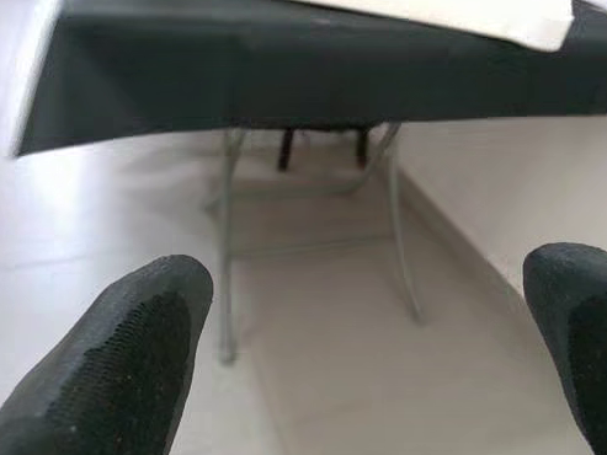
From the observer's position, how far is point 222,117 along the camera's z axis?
1.572 ft

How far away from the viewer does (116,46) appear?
1.379 feet

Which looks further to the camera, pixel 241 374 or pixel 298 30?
pixel 241 374

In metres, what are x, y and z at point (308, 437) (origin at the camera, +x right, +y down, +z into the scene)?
(0.009, 0.380, 0.915)

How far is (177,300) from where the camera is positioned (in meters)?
0.086

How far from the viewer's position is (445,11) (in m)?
0.503

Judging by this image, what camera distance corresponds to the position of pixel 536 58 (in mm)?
542

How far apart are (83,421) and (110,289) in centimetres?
2.6

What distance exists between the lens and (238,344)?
41.56 inches

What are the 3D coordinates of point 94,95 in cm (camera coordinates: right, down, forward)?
(-17.8, -11.3, 43.3)

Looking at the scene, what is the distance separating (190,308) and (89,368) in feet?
0.086

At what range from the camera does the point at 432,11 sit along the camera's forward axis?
504mm

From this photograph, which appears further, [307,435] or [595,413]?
[307,435]

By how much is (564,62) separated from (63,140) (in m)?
0.534

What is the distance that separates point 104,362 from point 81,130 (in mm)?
425

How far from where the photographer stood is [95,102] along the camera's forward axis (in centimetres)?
43.7

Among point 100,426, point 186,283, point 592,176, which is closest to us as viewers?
point 100,426

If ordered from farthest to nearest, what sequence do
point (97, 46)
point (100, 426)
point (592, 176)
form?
point (592, 176)
point (97, 46)
point (100, 426)

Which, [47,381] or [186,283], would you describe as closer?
[47,381]

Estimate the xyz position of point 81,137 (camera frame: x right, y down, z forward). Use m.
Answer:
(-0.194, -0.079, 0.447)

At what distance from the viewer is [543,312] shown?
90 mm

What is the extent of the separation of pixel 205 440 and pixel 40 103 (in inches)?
26.68
